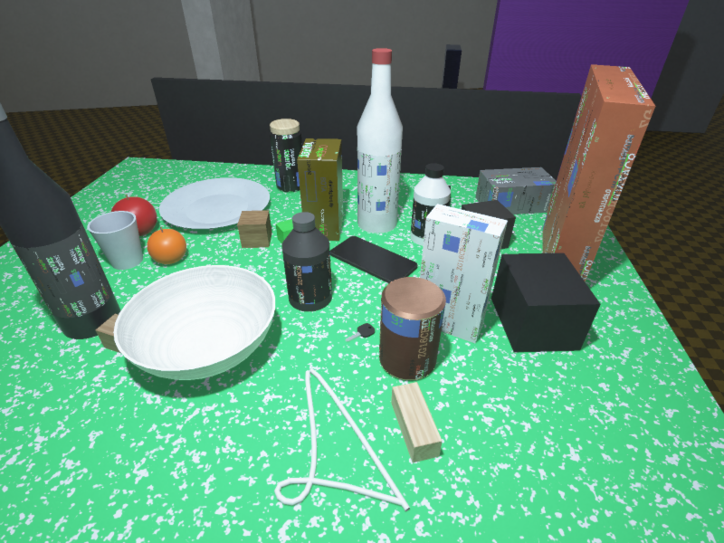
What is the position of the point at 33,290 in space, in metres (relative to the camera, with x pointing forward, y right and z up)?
(0.673, -0.510, -0.029)

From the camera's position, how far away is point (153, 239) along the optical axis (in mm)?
696

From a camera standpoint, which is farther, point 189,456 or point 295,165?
point 295,165

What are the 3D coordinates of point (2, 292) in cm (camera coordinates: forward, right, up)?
(66.8, -55.3, -3.3)

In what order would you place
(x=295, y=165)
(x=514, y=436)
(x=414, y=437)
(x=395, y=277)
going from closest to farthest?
(x=414, y=437)
(x=514, y=436)
(x=395, y=277)
(x=295, y=165)

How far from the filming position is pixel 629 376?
0.542 m

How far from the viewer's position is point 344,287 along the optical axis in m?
0.681

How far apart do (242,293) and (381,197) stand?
297 millimetres

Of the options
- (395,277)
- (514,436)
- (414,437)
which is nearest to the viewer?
(414,437)

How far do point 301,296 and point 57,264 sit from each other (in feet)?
0.981

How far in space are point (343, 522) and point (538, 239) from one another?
0.592 m

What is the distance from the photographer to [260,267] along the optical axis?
72.2cm

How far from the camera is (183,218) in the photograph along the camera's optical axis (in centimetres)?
83.2

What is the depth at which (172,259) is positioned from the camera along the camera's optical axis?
27.82 inches

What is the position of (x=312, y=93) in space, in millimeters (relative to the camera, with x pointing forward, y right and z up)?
(1138, -129, 466)

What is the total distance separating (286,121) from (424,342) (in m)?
0.589

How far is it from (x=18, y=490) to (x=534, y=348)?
59.3cm

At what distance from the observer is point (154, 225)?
2.597 ft

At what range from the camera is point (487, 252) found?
1.642 feet

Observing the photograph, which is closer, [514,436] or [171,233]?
[514,436]

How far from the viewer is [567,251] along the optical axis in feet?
2.042

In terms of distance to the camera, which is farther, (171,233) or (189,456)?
(171,233)

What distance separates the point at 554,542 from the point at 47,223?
0.617 m
